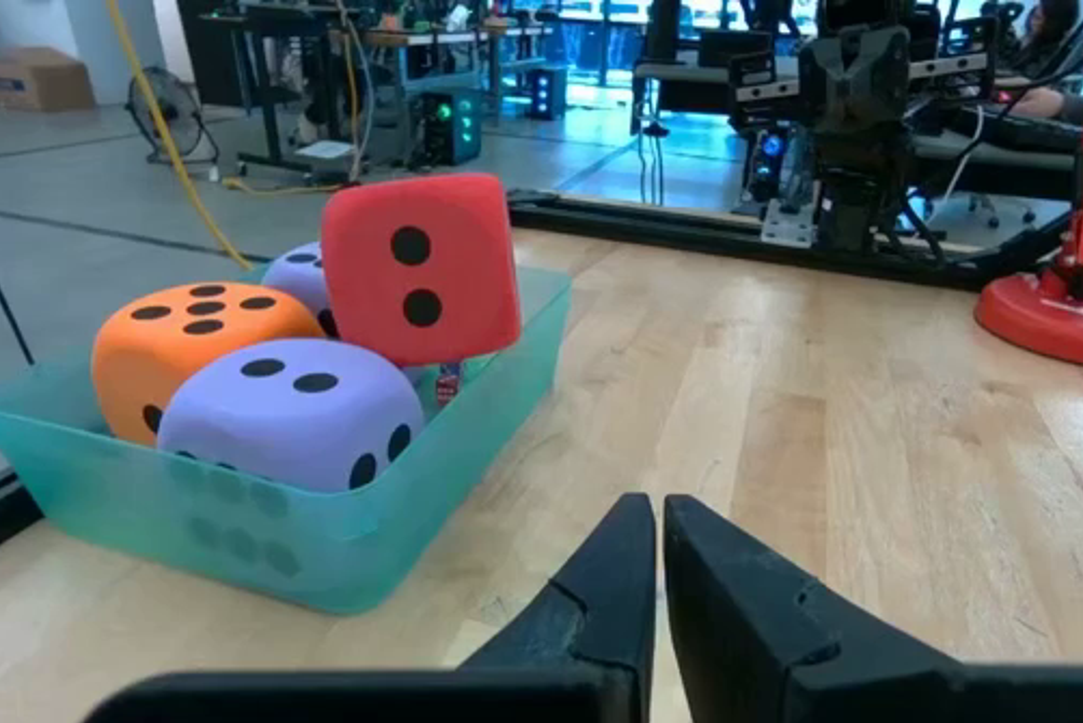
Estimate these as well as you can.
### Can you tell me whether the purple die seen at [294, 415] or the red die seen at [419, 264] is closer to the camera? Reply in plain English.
It looks like the purple die is nearer.

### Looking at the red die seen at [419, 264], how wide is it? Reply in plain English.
I'd say 8.1 cm.

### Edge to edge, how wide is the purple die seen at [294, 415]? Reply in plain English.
Looks like 8.6 cm.

